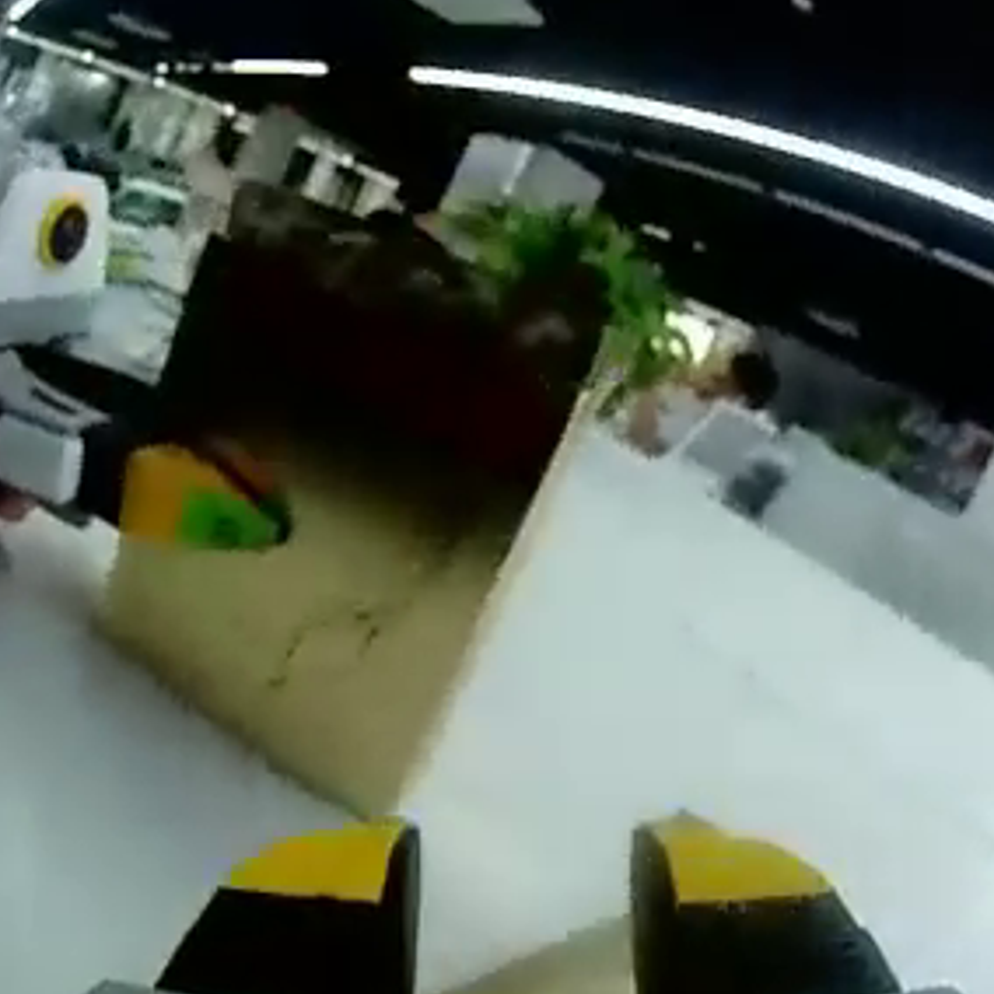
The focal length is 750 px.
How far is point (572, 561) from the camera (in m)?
0.59
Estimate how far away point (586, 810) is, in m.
0.28
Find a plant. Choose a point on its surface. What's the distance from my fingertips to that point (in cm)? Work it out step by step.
Where the fingertips would meet: at (577, 796), depth: about 12.8 cm
Plant: at (537, 257), depth: about 90.6 cm
Ahead = object depth - fingertip depth = 90.6 - 12.8 = 77.8 cm
Right of the fingertips: about 1.6 cm
Down from the fingertips: about -35.2 cm
Distance = sqrt(ahead^2 + right^2 + down^2) = sqrt(77.8^2 + 1.6^2 + (-35.2)^2) = 85.4 cm
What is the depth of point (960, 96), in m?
2.69
